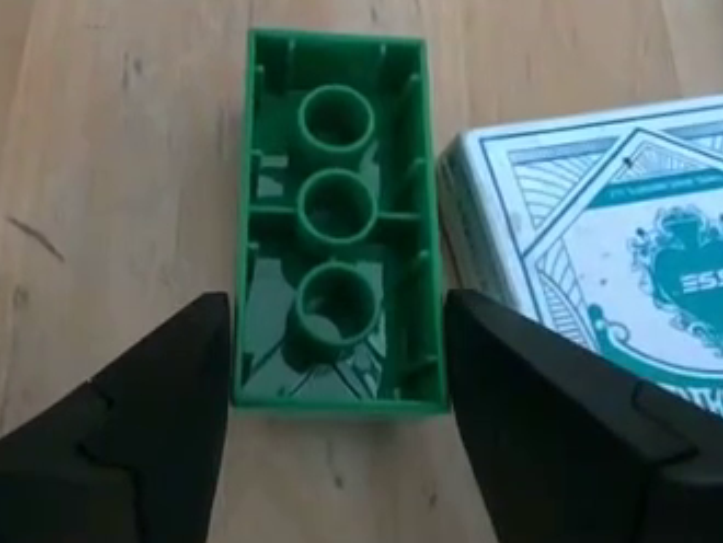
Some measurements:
If the green brick at (338,338) had to go to where the teal-printed card deck at (649,224) is, what would the move be in the camera's left/right, up/down and forward/back directions? 53 millimeters right, 18 millimeters up, 6 millimeters forward
With the gripper camera view in mind, would the green brick at (338,338) be wider than 20 millimeters? (yes/no) yes
